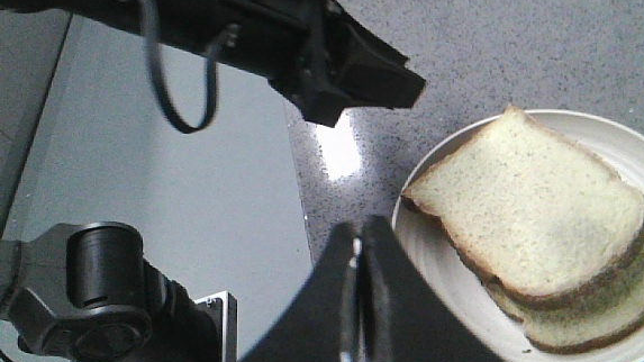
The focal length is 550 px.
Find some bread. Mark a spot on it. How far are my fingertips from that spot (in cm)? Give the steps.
Where the fingertips would meet: at (370, 262), depth ≈ 11.7 cm
Bread: at (541, 218), depth ≈ 33.2 cm
Ahead = object depth − fingertip depth = 33.2 − 11.7 = 21.5 cm
Right of the fingertips ≈ 10.8 cm
Down from the fingertips ≈ 3.3 cm
Distance = √(ahead² + right² + down²) = √(21.5² + 10.8² + 3.3²) = 24.3 cm
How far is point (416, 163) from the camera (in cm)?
46.1
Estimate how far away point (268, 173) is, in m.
1.712
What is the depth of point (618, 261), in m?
0.298
